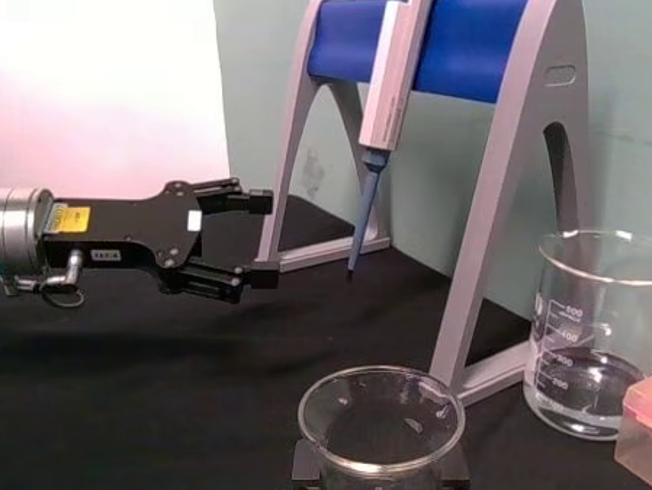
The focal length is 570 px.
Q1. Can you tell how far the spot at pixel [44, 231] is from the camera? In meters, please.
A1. About 0.367 m.

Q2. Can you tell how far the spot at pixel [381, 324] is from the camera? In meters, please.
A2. About 0.513 m.

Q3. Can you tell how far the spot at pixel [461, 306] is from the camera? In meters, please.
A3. About 0.375 m.

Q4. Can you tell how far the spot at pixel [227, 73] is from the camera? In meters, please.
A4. About 1.048 m.

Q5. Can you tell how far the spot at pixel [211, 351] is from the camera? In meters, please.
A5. About 0.475 m.

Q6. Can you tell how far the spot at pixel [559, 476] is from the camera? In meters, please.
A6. About 0.333 m.

